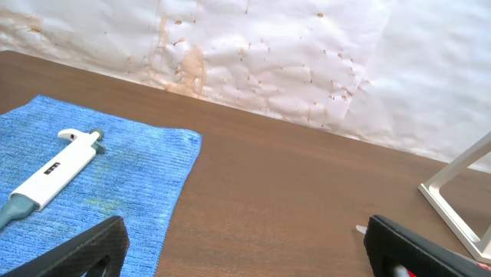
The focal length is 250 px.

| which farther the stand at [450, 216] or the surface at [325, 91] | The surface at [325, 91]. |
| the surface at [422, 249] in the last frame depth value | 6.7cm. |
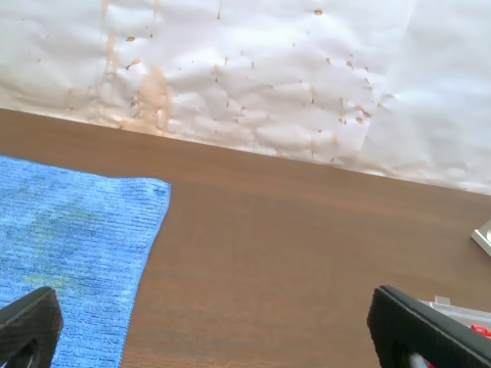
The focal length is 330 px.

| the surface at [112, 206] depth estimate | 38.7cm. |
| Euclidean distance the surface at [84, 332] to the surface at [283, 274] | 20.5cm. |
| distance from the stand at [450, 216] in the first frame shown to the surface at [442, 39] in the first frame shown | 38.0cm. |
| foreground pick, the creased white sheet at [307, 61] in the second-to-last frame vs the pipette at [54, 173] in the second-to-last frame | The pipette. |
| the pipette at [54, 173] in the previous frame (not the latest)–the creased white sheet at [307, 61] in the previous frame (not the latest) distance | 51.4cm. |
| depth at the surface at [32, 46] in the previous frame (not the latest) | 58.3cm. |
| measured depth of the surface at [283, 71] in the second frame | 57.3cm. |
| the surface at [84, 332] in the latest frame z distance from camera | 24.7cm. |
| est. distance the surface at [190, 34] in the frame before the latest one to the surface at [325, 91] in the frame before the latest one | 34.3cm. |
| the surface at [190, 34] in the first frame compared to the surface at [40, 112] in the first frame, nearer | The surface at [40, 112] in the first frame. |
